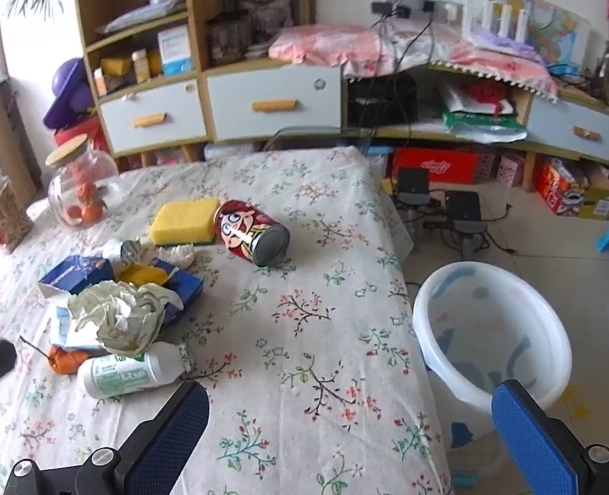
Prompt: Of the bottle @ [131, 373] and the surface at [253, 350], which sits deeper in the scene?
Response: The surface at [253, 350].

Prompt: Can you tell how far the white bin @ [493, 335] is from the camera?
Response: 38.6 centimeters.

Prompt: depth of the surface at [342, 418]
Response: 23.4 centimeters.

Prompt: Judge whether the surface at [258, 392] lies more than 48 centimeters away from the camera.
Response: No.

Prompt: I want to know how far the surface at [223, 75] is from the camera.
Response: 82.7 centimeters.

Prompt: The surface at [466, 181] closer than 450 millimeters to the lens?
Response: No.

